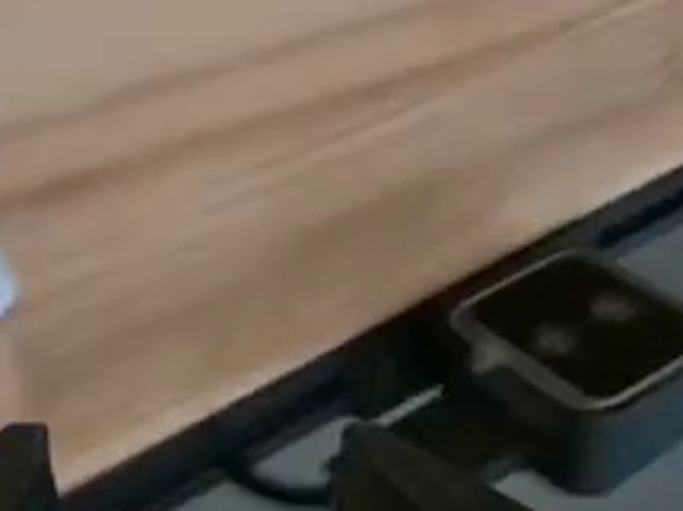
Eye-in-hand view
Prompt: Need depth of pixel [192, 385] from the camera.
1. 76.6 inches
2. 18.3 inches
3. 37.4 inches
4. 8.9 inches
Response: 4

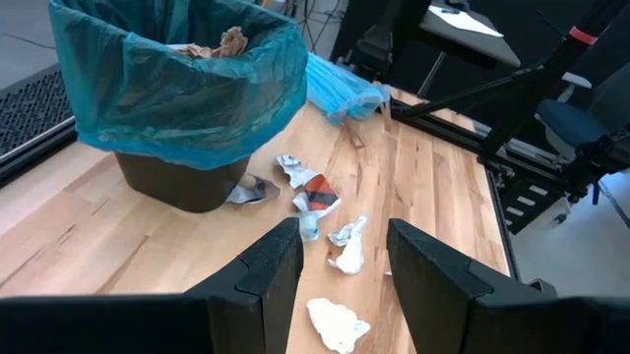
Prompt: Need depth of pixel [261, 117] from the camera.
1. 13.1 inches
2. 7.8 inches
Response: 1

